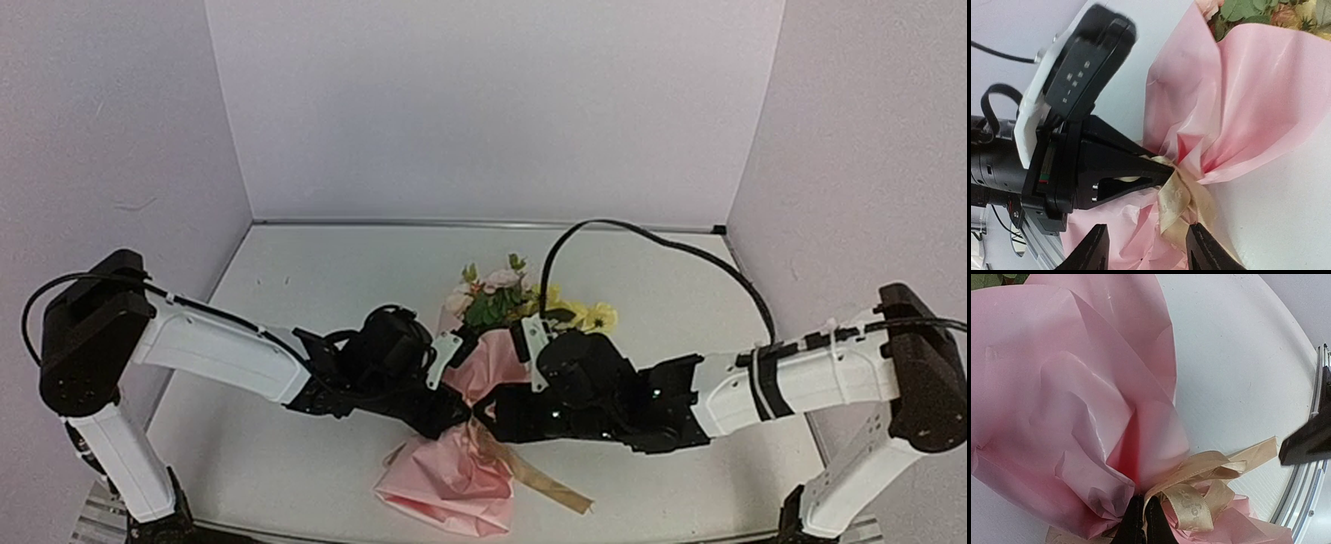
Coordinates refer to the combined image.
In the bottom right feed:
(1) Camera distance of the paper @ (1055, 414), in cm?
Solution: ~7.9 cm
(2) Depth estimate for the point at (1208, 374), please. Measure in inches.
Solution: ~7.9 in
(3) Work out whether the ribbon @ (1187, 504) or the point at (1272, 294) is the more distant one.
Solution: the point at (1272, 294)
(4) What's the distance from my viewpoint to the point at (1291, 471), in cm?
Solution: ~21.6 cm
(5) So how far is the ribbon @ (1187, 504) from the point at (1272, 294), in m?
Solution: ~0.524 m
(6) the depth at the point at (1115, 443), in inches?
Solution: ~3.3 in
